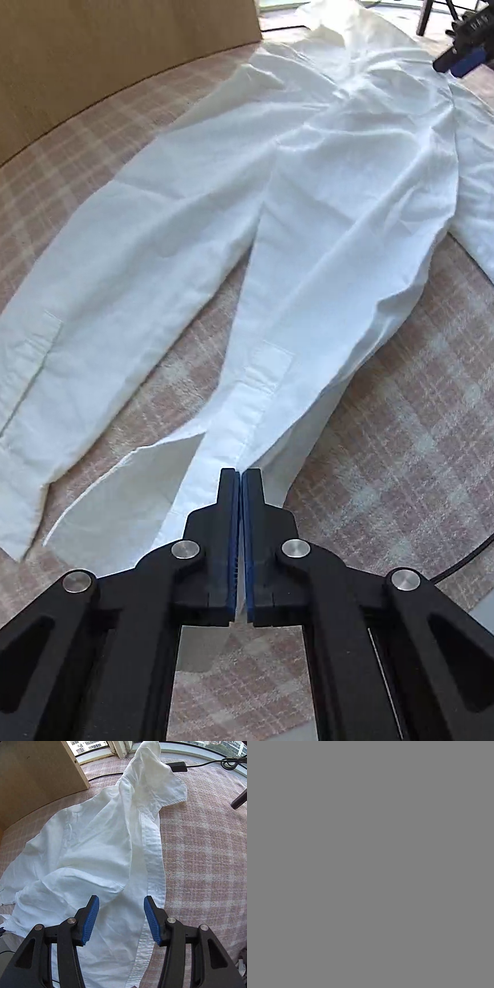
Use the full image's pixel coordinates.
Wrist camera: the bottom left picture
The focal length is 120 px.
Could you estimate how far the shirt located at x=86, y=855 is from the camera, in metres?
Approximately 0.149 metres.
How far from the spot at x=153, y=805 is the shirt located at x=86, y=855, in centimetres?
Approximately 12.0 centimetres.
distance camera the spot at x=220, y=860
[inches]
Approximately 4.7 inches.
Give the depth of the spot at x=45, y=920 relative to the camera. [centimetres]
Approximately 14.5 centimetres.
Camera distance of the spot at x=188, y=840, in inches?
Approximately 5.3 inches.
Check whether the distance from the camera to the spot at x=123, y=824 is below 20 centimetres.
Yes.
